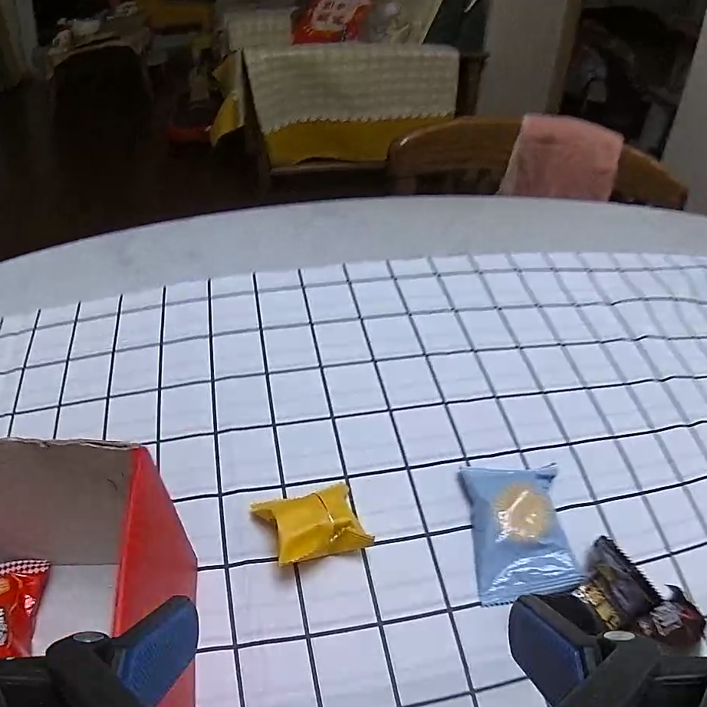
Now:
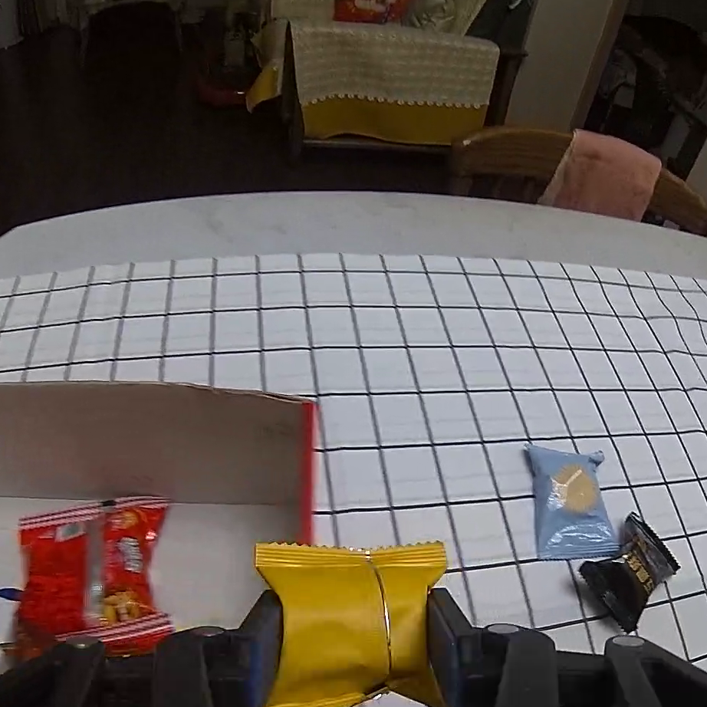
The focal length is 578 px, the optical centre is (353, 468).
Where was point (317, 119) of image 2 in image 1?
[282, 146]
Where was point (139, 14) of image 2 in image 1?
[104, 60]
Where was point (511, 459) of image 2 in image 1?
[443, 485]
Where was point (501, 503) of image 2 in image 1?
[429, 539]
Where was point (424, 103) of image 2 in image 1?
[388, 118]
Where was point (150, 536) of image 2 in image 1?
[29, 603]
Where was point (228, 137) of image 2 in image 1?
[197, 174]
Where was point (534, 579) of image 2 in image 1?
[471, 629]
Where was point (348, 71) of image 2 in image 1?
[307, 94]
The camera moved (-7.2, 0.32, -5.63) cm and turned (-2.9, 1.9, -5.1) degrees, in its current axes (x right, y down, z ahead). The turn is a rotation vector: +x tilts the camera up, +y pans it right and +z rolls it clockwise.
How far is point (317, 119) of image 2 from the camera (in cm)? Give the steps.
In image 1: (282, 146)
Lens distortion: too large to triangulate
Estimated depth ≈ 170.1 cm
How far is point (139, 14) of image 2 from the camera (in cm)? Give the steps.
In image 1: (104, 60)
Lens distortion: too large to triangulate
Estimated depth ≈ 229.2 cm
